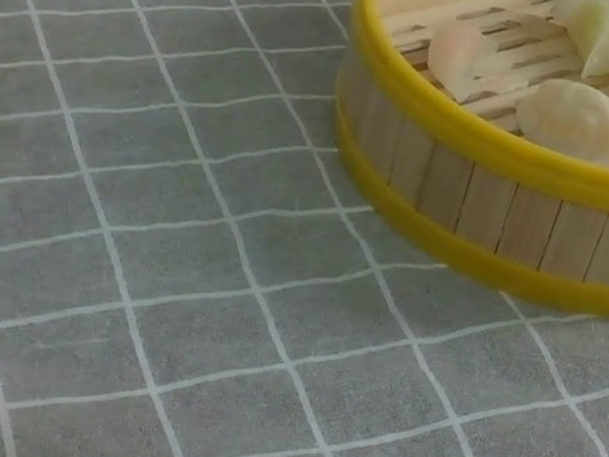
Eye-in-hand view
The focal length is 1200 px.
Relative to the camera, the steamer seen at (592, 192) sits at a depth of 44.0 centimetres.
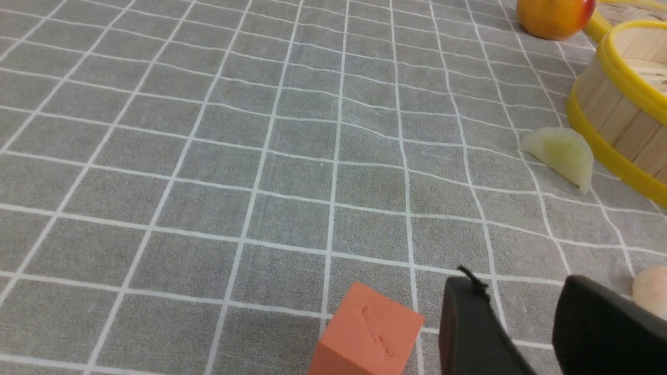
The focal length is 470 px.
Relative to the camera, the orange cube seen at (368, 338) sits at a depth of 18.7 centimetres.
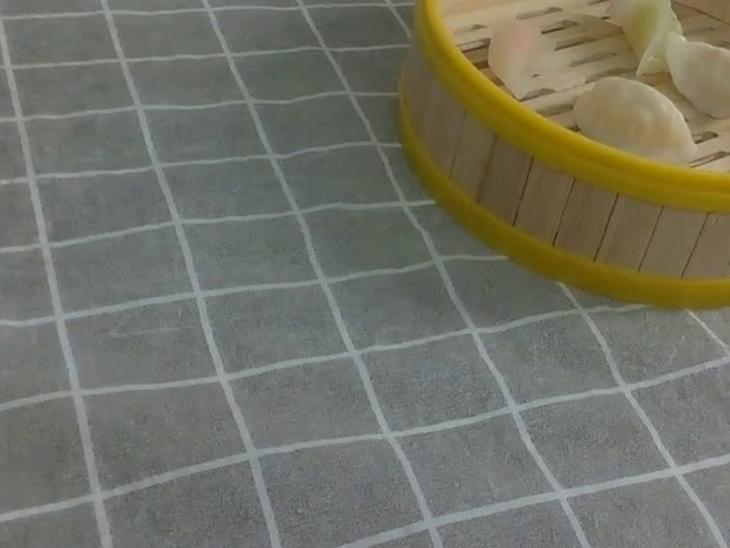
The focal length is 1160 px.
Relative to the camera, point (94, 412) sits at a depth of 39.4 centimetres.
